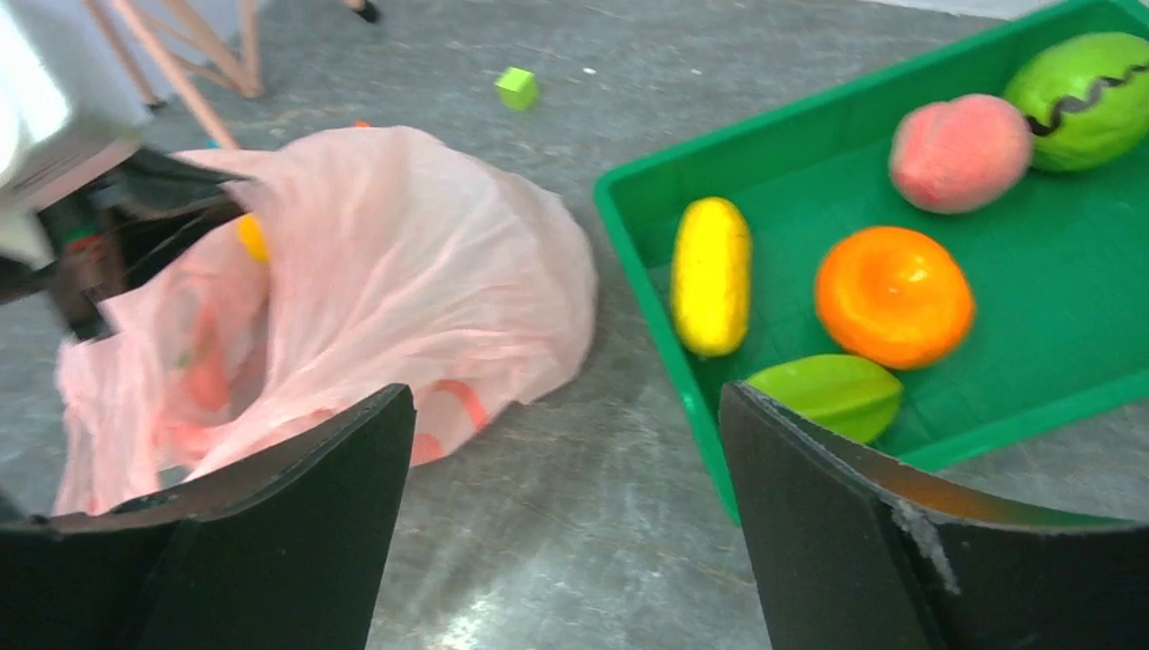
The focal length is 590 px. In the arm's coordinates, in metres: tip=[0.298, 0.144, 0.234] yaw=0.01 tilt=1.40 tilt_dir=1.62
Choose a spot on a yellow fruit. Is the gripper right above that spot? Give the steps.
Yellow fruit: at (712, 275)
Going straight down, the gripper lands at: (643, 540)
Gap right in the image ≈ 0.054 m
Gap up in the image ≈ 0.143 m
Image right, in the arm's axes = (cos(yaw), sin(yaw)) = (cos(0.01), sin(0.01)) = (1.000, 0.010)
Image up, in the arm's axes = (-sin(yaw), cos(yaw)) = (-0.010, 1.000)
Move = gap right × image right + gap up × image up = 0.054 × (1.000, 0.010) + 0.143 × (-0.010, 1.000) = (0.053, 0.144) m
Target = tip + move = (0.298, 0.144) + (0.053, 0.144) = (0.351, 0.288) m
Length of the move = √(0.053² + 0.144²) = 0.153 m
Lined up (within 0.02 m)? 0.153 ≥ 0.02, so no
